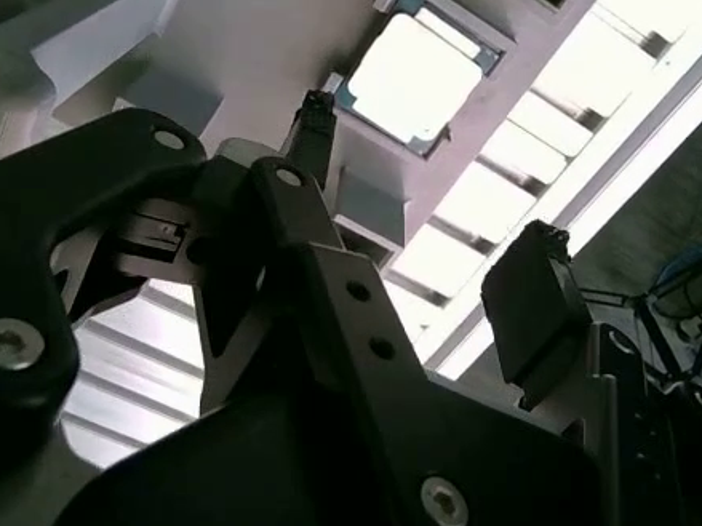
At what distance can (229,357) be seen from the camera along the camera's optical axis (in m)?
0.103

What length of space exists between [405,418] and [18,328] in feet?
0.136

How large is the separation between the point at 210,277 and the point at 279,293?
20mm

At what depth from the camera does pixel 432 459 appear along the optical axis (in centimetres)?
6.8

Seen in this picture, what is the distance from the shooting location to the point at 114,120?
0.103m

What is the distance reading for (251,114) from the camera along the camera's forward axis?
0.906ft

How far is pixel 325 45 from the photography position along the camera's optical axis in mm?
257

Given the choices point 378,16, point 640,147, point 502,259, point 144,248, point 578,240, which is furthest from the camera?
point 578,240

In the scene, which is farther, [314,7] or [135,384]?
[135,384]

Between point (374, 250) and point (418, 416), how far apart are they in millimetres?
210

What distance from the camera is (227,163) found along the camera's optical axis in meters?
0.114

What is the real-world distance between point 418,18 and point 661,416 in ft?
0.605

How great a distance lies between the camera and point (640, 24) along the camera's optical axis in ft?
0.824

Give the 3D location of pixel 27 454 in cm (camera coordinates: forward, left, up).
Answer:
(6.4, 3.2, -1.9)

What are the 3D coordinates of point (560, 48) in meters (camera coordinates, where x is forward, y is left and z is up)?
(0.258, -0.087, 0.089)

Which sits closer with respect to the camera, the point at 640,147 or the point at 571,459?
the point at 571,459

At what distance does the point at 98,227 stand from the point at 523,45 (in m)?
0.210

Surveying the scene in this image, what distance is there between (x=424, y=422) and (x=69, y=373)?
1.49 inches

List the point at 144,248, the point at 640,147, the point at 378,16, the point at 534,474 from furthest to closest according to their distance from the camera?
the point at 640,147 > the point at 378,16 > the point at 144,248 > the point at 534,474

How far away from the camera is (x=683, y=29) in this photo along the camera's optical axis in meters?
0.250

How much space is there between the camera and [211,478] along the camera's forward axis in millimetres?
64

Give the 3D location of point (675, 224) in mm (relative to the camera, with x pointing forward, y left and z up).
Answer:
(1257, -659, 78)

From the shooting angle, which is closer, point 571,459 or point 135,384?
point 571,459
